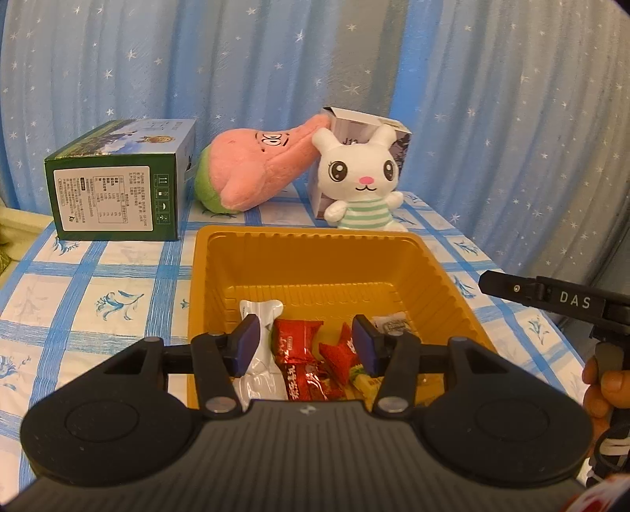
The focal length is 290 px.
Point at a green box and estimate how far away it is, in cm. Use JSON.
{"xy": [117, 184], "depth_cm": 31.7}
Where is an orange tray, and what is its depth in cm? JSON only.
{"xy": [331, 276], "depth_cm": 35.9}
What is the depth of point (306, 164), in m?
0.47
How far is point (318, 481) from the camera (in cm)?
3.9
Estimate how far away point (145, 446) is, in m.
0.04
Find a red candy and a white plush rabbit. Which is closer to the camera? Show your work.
Red candy: at (294, 334), depth ≈ 26.1 cm
White plush rabbit: at (357, 175), depth ≈ 39.6 cm
Comparison: 26.1 < 39.6
Closer: red candy
